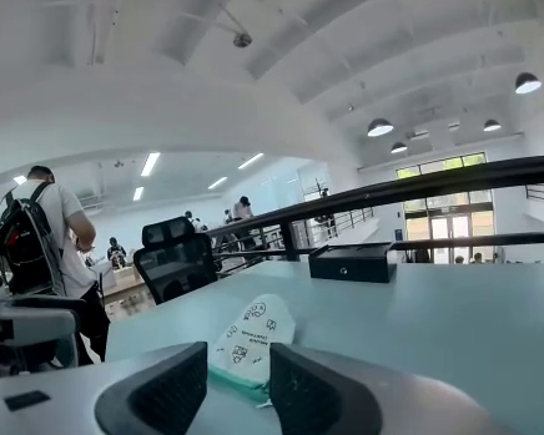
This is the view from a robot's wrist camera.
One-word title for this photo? Workspace
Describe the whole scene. A gripper reaches over a pale table holding a white and green item with dark printed drawings. Behind it are a black railing, a mesh-backed chair and several people in a bright, white-walled hall. Dome lamps hang from the high ceiling, and tall windows and doors are visible on the right.
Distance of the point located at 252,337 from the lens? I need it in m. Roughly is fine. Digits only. 0.28
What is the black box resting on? The black box is resting on the pale table, by the railing.
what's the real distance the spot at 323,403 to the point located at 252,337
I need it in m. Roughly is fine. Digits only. 0.27
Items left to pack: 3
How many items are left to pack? There are 3 items left to pack.
